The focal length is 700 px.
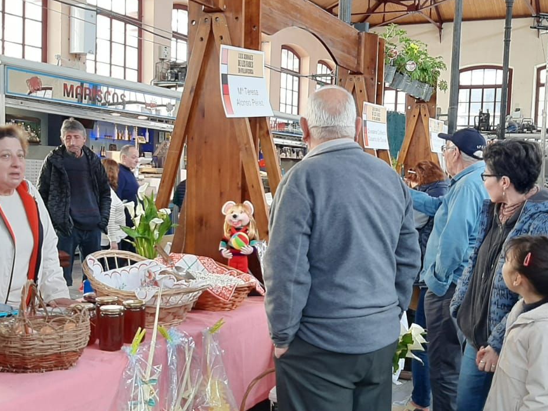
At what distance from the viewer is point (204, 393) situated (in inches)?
98.8

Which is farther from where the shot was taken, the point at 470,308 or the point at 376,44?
the point at 376,44

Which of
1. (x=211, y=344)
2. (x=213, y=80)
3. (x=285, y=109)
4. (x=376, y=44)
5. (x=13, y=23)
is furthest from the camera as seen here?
(x=285, y=109)

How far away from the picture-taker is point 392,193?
7.57 ft

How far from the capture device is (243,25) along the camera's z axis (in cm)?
344

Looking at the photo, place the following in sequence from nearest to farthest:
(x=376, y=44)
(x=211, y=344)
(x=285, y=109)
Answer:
1. (x=211, y=344)
2. (x=376, y=44)
3. (x=285, y=109)

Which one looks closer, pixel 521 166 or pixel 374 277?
pixel 374 277

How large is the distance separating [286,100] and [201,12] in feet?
56.1

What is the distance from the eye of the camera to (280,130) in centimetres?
1569

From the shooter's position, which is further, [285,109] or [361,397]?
[285,109]

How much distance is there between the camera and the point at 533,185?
270cm

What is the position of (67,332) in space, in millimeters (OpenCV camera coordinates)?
(-601, 370, 2039)

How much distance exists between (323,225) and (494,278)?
0.86m

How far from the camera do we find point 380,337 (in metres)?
2.25

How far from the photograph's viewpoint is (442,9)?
2127 cm

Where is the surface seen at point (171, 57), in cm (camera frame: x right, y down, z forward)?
(-218, -316, 1502)

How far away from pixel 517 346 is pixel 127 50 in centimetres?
1311

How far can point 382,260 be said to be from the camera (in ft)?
7.45

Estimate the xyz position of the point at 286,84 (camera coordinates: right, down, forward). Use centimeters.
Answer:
(35, -348, 2021)

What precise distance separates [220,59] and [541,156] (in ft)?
5.00

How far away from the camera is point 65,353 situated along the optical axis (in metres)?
2.04

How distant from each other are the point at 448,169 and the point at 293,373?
1.86 meters

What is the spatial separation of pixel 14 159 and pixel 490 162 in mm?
1805
